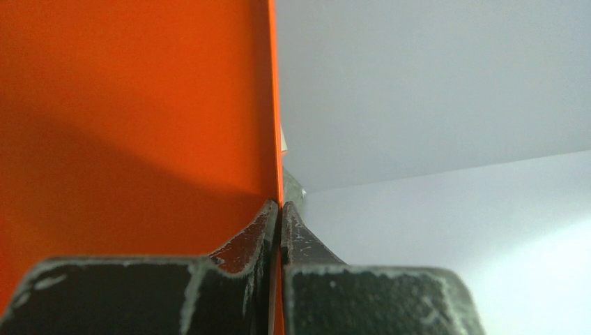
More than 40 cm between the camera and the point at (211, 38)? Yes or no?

No

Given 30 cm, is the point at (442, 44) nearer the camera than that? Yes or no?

No

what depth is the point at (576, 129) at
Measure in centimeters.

About 75.3 cm

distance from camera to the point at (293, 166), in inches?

About 39.2 in

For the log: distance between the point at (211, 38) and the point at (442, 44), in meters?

About 0.554 m

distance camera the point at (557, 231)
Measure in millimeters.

About 763 mm

